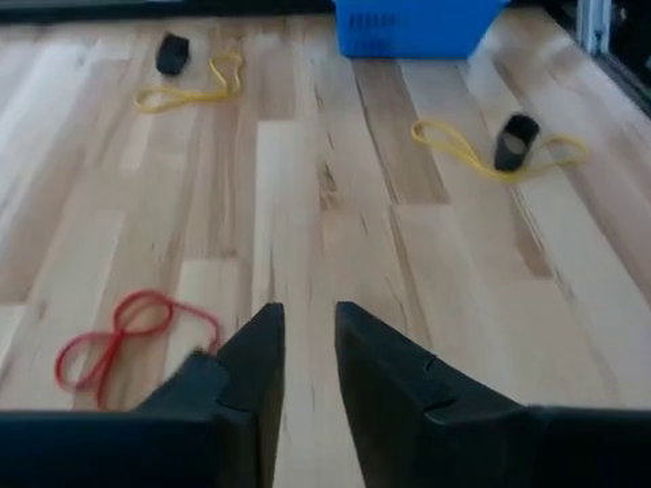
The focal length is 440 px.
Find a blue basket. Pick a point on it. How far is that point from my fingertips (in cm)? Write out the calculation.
Where the fingertips would meet: pixel (314, 324), depth: about 11.0 cm
Blue basket: pixel (436, 29), depth: about 39.4 cm
Forward = object depth - fingertip depth = 39.4 - 11.0 = 28.4 cm
Right of the fingertips: about 13.6 cm
Down from the fingertips: about -21.7 cm
Distance = sqrt(forward^2 + right^2 + down^2) = sqrt(28.4^2 + 13.6^2 + (-21.7)^2) = 38.2 cm
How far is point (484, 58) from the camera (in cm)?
41.6
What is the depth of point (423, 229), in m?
0.28
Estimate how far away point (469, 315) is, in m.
0.24
